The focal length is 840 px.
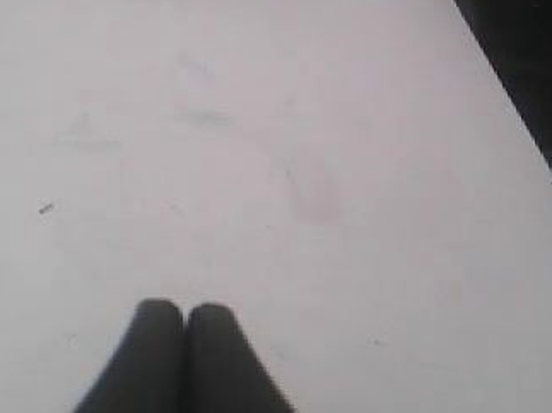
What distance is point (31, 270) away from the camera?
12.81 inches

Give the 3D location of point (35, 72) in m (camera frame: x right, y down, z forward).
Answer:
(-0.124, -0.069, 0.421)

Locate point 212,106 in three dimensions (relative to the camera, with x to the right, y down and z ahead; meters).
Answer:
(-0.033, -0.053, 0.441)

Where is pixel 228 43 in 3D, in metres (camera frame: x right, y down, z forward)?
(-0.028, -0.097, 0.493)

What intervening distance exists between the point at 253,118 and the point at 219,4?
12.1 cm

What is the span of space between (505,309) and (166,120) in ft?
0.59

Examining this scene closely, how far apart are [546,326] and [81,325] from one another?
201 mm

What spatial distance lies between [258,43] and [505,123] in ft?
0.49

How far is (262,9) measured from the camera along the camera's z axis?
1.760ft

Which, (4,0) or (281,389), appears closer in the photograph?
(281,389)

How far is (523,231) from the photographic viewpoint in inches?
17.03

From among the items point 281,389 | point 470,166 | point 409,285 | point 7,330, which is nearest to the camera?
point 281,389

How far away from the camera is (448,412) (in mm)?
335

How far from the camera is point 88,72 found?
433 millimetres

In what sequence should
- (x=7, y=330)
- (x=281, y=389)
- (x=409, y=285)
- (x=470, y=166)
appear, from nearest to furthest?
(x=281, y=389) < (x=7, y=330) < (x=409, y=285) < (x=470, y=166)

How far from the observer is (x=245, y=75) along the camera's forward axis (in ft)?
1.54

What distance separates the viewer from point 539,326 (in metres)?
0.39

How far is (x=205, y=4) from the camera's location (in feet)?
1.72

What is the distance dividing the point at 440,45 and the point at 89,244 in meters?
0.31

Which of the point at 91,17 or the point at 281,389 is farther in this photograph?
the point at 91,17

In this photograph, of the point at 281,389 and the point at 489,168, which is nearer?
the point at 281,389

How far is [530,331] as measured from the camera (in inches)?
15.01

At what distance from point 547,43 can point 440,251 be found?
1761mm
